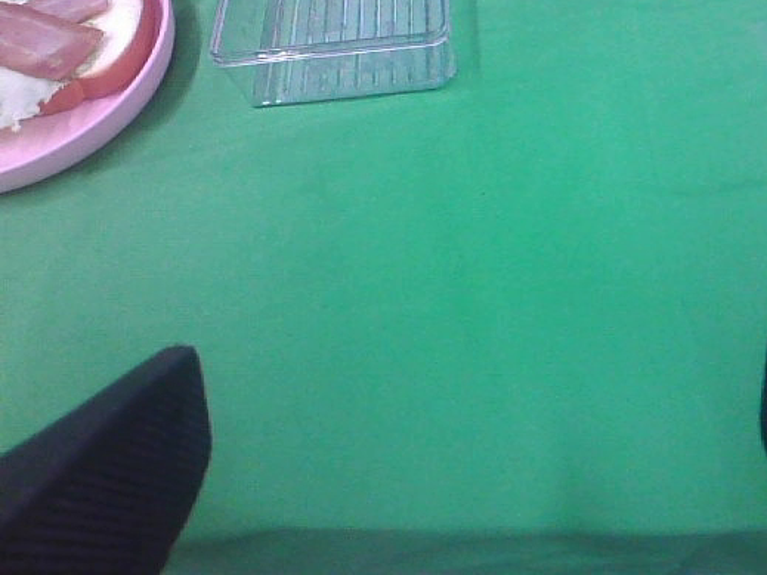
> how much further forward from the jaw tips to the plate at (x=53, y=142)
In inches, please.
12.3 inches
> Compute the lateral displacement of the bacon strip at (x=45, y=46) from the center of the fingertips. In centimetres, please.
Left 24.3 centimetres
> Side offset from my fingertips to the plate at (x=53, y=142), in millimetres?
Left 233 millimetres
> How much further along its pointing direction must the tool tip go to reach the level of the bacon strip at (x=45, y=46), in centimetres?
34.2 centimetres
